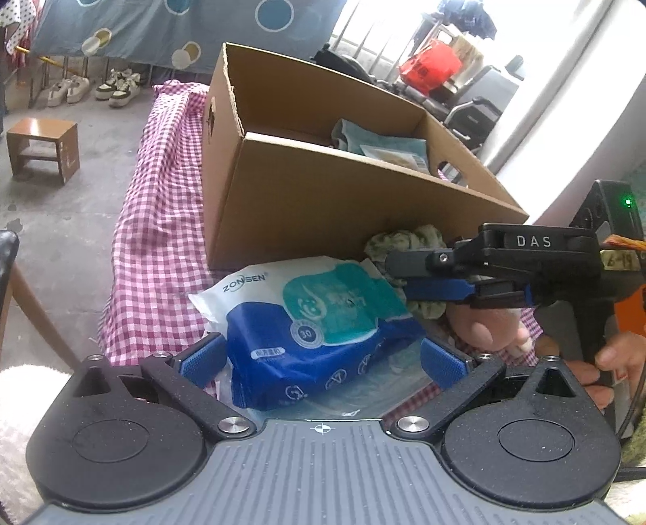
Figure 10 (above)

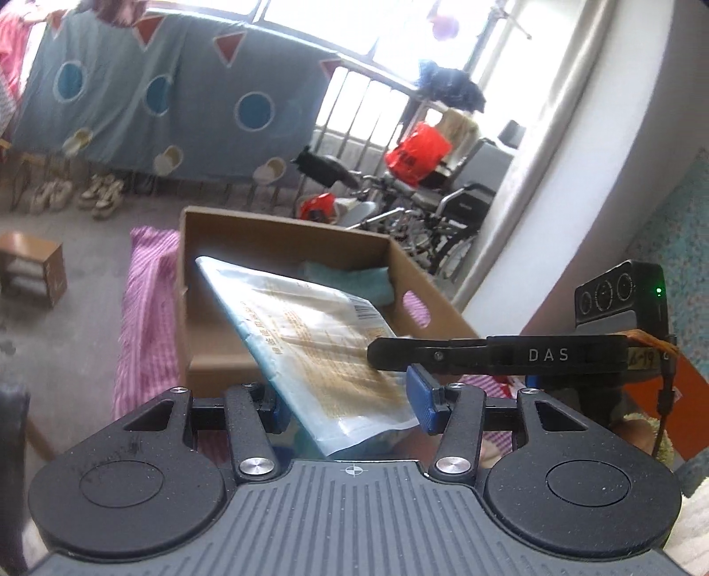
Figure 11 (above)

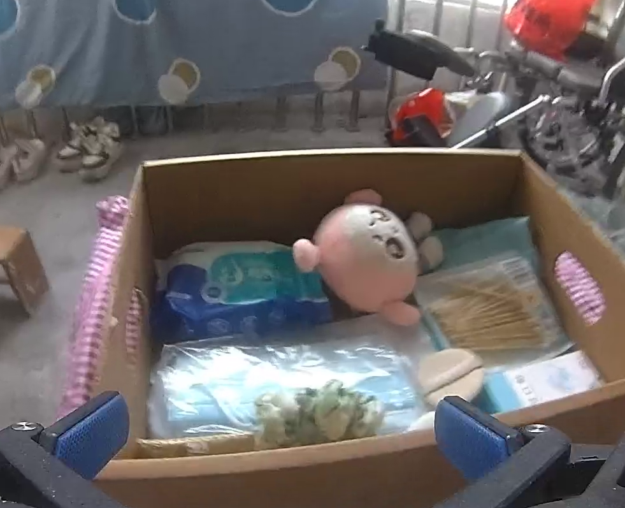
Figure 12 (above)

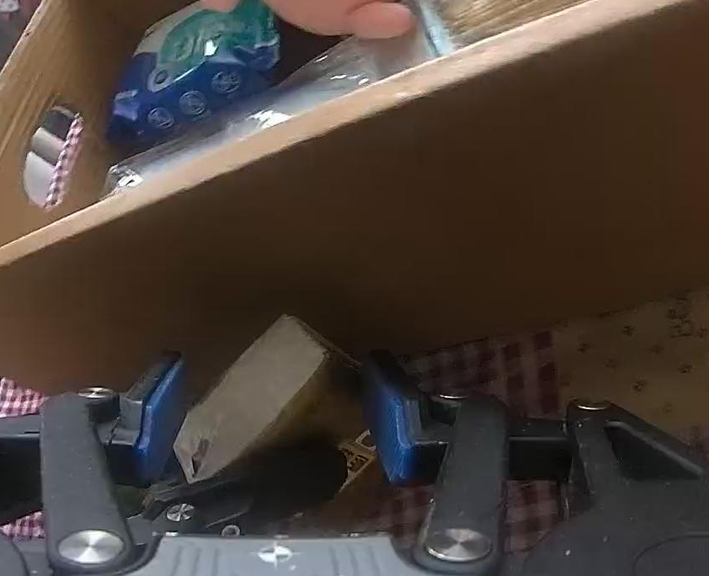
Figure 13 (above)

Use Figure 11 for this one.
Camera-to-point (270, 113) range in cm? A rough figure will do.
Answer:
149
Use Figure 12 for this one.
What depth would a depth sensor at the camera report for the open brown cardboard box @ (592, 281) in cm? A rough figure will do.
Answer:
35
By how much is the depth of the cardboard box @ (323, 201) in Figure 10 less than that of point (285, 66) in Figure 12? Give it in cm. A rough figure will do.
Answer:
142
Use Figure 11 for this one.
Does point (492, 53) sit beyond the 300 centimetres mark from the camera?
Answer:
Nope.
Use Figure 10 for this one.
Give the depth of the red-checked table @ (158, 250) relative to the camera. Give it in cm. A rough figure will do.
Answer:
21
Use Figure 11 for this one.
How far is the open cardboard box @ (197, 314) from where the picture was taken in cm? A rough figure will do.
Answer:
41
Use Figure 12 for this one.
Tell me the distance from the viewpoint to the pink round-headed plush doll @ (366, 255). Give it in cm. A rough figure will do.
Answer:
36
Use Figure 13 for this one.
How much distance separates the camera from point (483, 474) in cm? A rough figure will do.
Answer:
8
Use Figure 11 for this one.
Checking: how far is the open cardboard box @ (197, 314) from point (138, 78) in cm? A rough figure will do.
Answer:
149
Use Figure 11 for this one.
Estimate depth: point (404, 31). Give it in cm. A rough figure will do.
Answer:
158
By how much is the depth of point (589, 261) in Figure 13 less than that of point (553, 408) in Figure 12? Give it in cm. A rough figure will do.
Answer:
4
